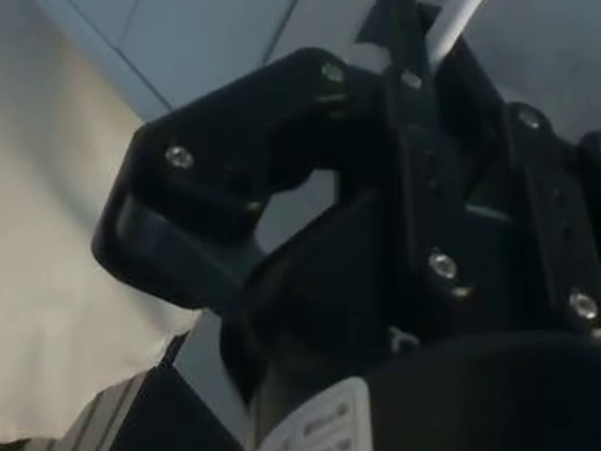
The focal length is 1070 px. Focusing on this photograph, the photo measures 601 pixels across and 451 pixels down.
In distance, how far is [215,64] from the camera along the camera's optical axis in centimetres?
45.2

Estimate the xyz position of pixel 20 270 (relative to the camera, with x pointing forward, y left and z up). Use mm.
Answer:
(767, 201, -32)

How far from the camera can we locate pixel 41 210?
72.4 cm

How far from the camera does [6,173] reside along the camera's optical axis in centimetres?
66.8

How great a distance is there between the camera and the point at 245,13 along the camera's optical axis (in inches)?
17.03

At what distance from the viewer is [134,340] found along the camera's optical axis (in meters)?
0.983

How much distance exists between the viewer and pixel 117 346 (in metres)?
0.967

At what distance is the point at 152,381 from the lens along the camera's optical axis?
43.86 inches

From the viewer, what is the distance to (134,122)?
0.711 meters

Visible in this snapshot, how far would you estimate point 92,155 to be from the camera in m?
0.710
